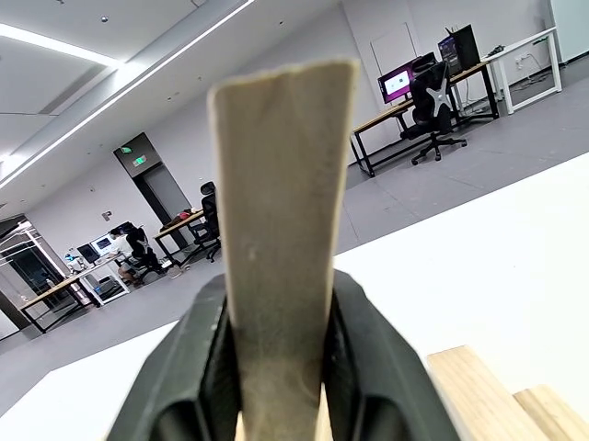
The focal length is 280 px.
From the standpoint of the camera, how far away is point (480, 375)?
199 millimetres

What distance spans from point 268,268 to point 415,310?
283 millimetres

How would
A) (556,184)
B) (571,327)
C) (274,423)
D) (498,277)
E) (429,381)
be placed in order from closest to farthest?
(429,381)
(274,423)
(571,327)
(498,277)
(556,184)

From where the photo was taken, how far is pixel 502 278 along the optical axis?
279 mm

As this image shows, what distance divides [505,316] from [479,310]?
2.1 cm

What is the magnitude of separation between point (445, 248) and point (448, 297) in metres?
0.094

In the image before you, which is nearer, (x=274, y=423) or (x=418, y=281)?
(x=274, y=423)

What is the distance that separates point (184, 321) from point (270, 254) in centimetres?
2.6

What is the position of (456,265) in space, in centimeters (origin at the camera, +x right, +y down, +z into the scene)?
(19.6, 2.3, 32.8)

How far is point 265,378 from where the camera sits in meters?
0.070

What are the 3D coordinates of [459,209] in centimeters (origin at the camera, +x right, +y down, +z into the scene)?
(26.0, -5.4, 42.6)

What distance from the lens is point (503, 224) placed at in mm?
349

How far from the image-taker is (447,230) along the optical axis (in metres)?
0.396

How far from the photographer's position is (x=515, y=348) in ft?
0.702

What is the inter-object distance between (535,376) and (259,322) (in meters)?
0.228

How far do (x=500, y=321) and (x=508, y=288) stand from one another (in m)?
0.043

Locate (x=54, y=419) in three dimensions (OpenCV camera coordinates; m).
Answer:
(-0.417, 0.310, 0.487)

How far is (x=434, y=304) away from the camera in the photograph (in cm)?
29.2

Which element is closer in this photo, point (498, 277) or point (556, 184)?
point (498, 277)

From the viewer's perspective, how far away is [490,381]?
192mm

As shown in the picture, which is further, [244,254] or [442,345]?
[442,345]

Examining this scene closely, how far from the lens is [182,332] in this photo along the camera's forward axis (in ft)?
0.203

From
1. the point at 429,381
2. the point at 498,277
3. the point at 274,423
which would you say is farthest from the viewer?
the point at 498,277
